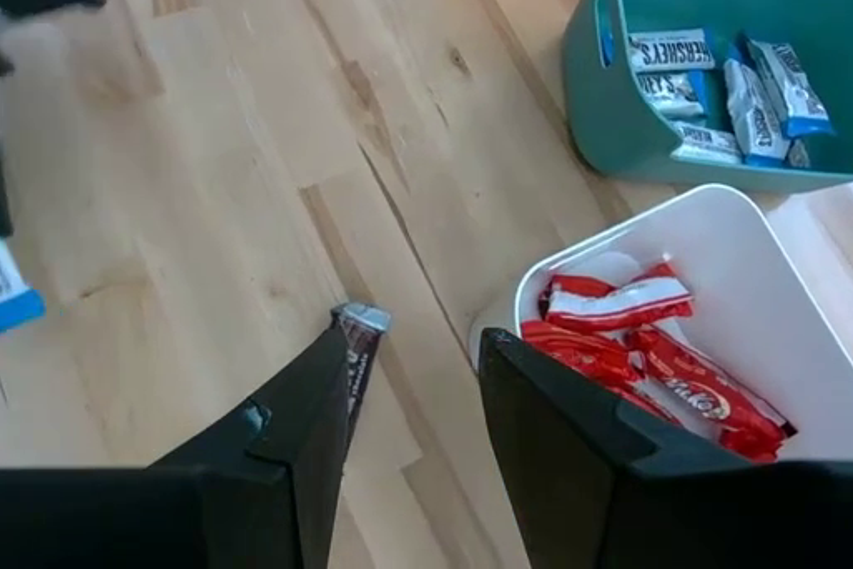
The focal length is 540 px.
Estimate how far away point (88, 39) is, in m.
0.298
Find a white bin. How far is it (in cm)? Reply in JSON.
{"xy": [757, 326], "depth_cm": 26.8}
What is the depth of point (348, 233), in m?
0.296
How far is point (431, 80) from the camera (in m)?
0.330
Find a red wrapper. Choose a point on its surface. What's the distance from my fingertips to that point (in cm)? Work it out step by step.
Where the fingertips would meet: pixel (427, 357), depth ≈ 10.9 cm
Red wrapper: pixel (654, 300), depth ≈ 28.6 cm
Forward = object depth − fingertip depth = 28.6 − 10.9 = 17.7 cm
Right of the fingertips ≈ 13.8 cm
Down from the fingertips ≈ 0.0 cm
Distance = √(forward² + right² + down²) = √(17.7² + 13.8² + 0.0²) = 22.4 cm
